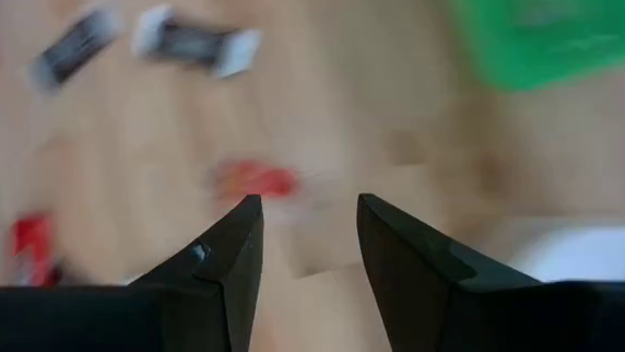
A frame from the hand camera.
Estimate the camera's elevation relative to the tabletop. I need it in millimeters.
214 millimeters.

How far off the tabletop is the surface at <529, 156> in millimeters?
0 millimeters.

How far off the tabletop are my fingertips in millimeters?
105 millimeters.

